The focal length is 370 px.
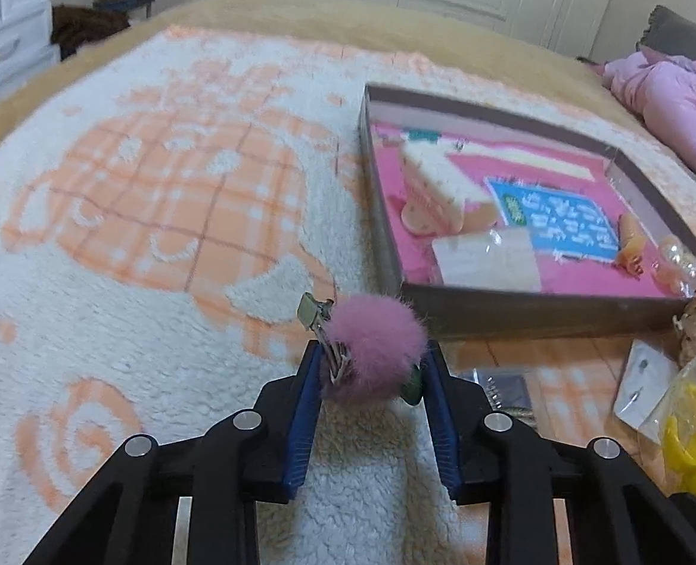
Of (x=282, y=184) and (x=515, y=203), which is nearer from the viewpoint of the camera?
(x=282, y=184)

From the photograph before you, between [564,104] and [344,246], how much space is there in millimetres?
592

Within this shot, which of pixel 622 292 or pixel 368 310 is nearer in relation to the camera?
pixel 368 310

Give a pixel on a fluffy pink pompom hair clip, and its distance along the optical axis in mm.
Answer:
[377,341], 98 mm

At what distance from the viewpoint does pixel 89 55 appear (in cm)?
40.3

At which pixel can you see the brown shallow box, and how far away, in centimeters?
(520, 310), 14.9 centimeters

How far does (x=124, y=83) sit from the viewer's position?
0.31 metres

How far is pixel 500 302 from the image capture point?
14.4 cm

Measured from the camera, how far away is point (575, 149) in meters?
0.32

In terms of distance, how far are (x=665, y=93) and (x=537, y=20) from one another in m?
2.02

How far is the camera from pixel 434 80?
422mm

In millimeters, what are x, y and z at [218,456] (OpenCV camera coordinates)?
(-26, 35, 65)

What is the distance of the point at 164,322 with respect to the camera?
5.74 inches

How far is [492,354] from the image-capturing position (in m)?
0.16

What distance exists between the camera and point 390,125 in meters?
0.30

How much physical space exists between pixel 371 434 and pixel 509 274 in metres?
0.11

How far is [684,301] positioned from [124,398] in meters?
0.30

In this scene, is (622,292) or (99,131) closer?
(622,292)

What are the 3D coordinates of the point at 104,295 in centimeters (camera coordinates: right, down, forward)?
(-11.7, 0.7, 14.8)
